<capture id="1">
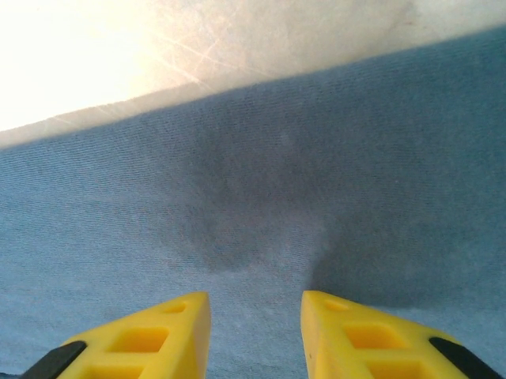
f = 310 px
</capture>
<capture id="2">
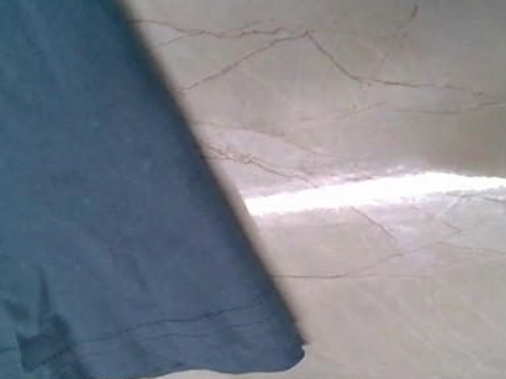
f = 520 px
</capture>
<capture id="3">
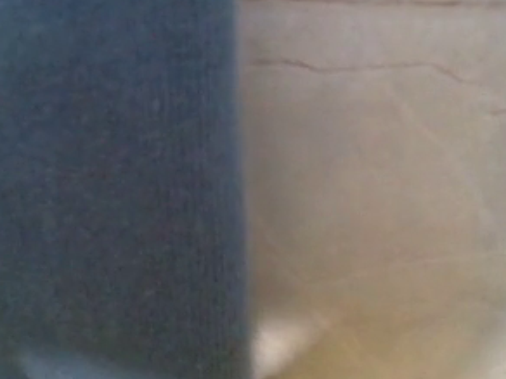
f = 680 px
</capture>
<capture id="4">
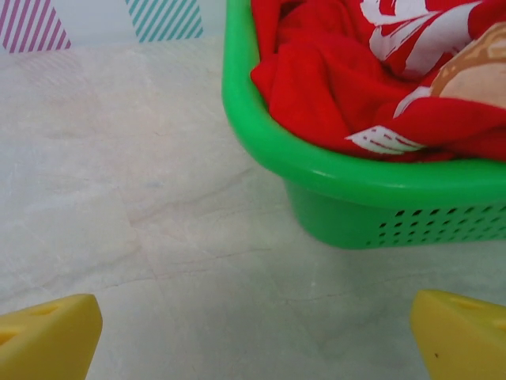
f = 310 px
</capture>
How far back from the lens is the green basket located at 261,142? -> About 10.8 centimeters
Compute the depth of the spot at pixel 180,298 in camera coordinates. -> About 17.1 centimeters
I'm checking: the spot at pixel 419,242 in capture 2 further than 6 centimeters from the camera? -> Yes
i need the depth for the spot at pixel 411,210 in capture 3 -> About 6.9 centimeters
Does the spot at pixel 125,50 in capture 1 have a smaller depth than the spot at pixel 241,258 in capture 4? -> Yes
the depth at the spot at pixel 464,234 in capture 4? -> About 16.9 centimeters
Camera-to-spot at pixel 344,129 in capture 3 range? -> About 6.3 centimeters
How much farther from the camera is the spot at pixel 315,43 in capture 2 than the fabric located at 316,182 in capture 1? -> 4.0 centimeters
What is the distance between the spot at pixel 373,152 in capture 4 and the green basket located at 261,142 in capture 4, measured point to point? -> About 3.7 centimeters
